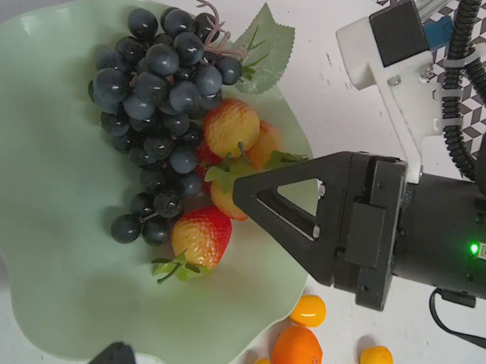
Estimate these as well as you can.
Quick check: width of the strawberry at [231, 121]? Tell me briefly.
=> The strawberry at [231, 121] is approximately 1.5 inches in width.
Estimate the camera's range to the fruit bowl. Answer in a sentence.
=> The fruit bowl appears at a camera distance of 8.4 inches.
Looking at this photo, what's the depth of the strawberry at [231, 121]? Answer in a sentence.
=> The distance between the camera and the strawberry at [231, 121] comes out to 9.5 inches.
